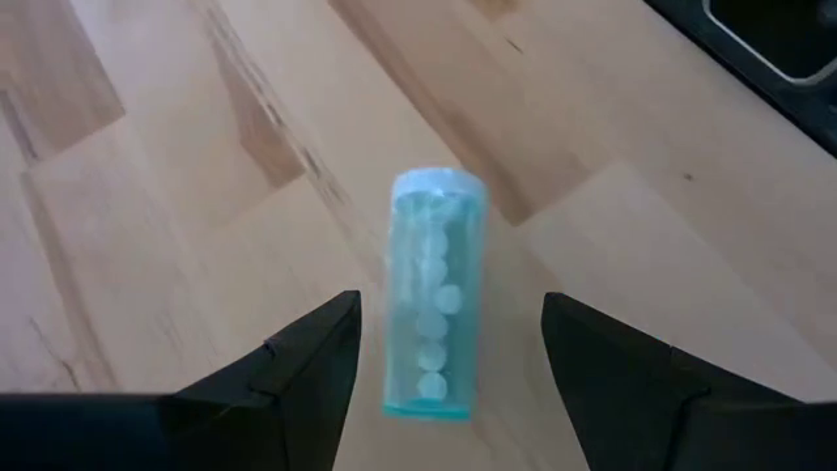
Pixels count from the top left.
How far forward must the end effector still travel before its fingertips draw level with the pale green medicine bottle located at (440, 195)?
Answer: 15 millimeters
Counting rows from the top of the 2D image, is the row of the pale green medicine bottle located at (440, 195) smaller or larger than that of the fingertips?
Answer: smaller
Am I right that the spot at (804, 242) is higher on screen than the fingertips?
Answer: yes
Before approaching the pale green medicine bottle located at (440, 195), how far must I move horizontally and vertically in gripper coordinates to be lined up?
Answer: 5 millimeters left / 27 millimeters up
